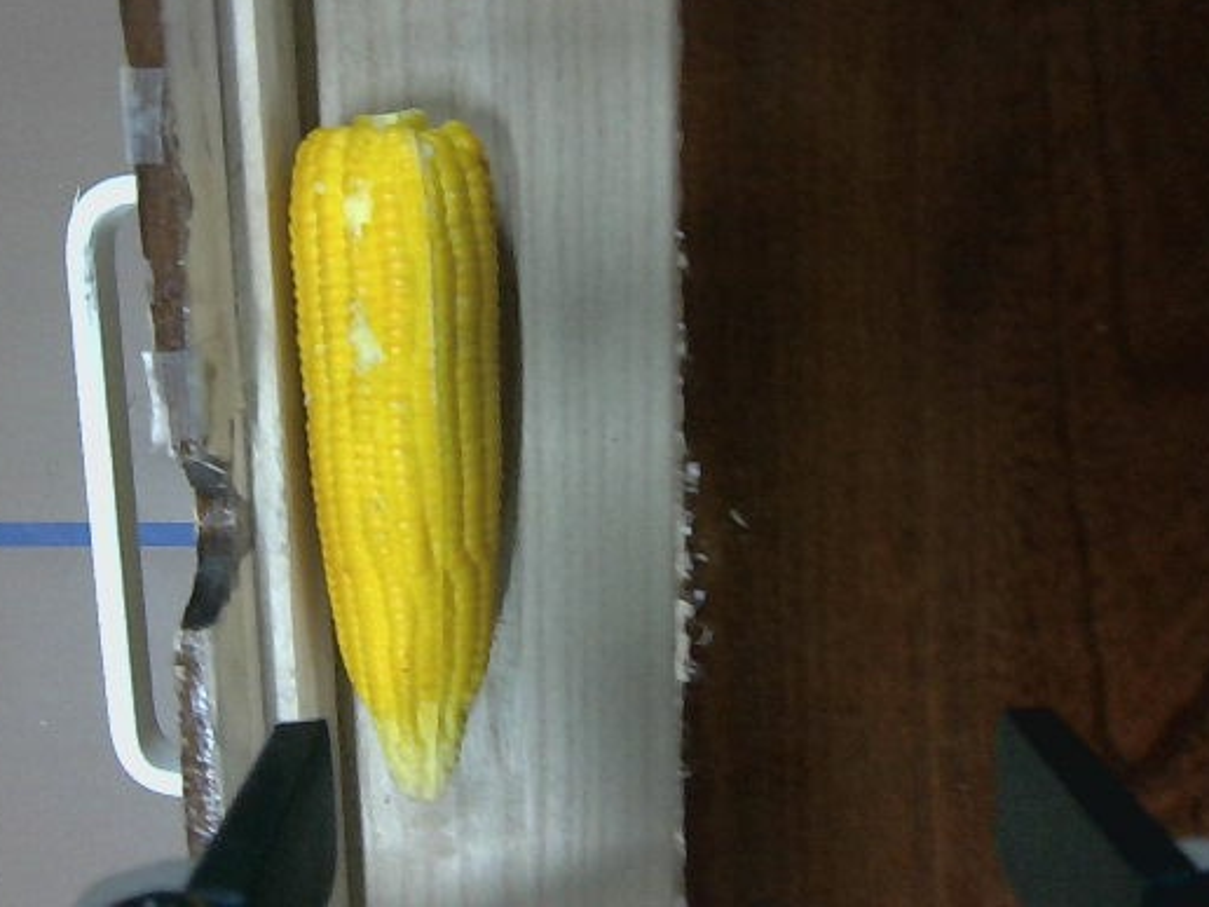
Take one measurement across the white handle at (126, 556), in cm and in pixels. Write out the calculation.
Physical size: about 16.4 cm
Edges: (97, 185), (144, 785)
Size in the image = sqrt((144 - 97)^2 + (785 - 185)^2) = 602 px
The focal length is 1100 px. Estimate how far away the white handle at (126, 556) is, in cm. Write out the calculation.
Distance = focal length * physical size / size in the image = 1100 * 16.4 / 602 = 30.0 cm
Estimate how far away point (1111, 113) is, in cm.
21.8
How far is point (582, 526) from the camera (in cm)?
32.0
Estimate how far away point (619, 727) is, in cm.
33.2
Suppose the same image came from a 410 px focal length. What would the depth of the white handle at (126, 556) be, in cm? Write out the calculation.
Distance = focal length * physical size / size in the image = 410 * 16.4 / 602 = 11.2 cm
